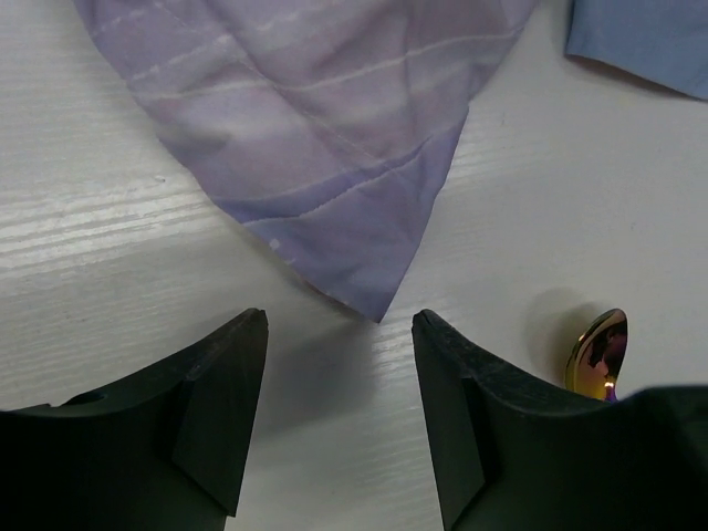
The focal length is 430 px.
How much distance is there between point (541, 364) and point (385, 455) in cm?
7.9

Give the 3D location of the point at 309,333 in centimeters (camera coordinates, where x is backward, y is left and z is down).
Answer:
(-15.9, 1.8, 2.3)

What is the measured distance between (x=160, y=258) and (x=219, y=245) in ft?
0.064

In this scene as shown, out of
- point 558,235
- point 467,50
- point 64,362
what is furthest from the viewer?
point 558,235

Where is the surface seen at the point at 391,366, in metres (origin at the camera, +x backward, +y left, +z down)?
(-0.171, -0.013, 0.037)

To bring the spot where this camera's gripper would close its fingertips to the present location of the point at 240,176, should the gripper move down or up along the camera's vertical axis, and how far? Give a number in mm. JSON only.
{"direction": "up", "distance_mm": 47}

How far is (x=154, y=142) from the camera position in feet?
0.470

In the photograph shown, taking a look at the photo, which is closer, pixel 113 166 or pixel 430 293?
pixel 113 166

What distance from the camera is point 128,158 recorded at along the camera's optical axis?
142 mm

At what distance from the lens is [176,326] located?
5.71 inches

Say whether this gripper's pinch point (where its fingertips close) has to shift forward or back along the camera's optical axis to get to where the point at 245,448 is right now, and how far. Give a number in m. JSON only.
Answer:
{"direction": "back", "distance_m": 0.027}

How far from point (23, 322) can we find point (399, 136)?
0.139 metres

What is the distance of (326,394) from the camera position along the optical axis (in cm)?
16.6

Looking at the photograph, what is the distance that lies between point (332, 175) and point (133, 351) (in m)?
0.089

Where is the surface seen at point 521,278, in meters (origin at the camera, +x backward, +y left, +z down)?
(-0.183, -0.070, 0.003)

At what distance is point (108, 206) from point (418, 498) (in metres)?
0.164

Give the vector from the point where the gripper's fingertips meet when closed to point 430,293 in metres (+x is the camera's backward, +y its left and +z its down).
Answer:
(-0.020, -0.035, -0.008)

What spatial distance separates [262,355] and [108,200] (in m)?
0.072

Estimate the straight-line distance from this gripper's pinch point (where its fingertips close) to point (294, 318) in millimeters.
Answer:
18

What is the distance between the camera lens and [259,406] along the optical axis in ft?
0.524

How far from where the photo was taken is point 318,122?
14.3 centimetres

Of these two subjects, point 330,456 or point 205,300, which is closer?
point 205,300

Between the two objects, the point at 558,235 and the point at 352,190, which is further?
the point at 558,235

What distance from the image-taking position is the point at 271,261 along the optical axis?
154mm

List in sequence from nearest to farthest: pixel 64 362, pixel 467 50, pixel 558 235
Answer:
pixel 64 362 < pixel 467 50 < pixel 558 235

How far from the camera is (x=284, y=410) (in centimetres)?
16.3

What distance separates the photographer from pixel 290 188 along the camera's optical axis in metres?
0.145
